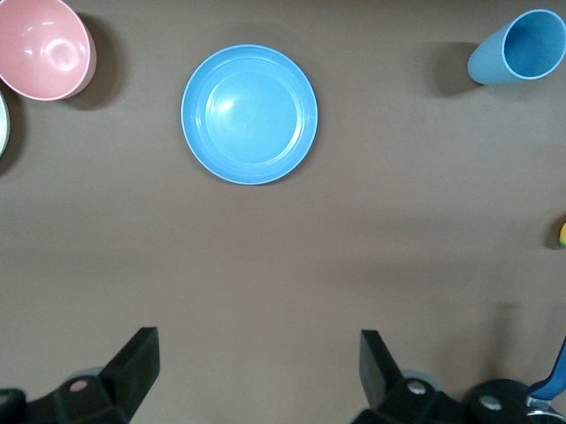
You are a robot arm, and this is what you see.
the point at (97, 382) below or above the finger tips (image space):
Below.
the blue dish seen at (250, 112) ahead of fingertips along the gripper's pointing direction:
37.2cm.
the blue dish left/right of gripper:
Left.
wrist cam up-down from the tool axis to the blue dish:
Up: 16.9cm.
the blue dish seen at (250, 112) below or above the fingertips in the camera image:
Above.
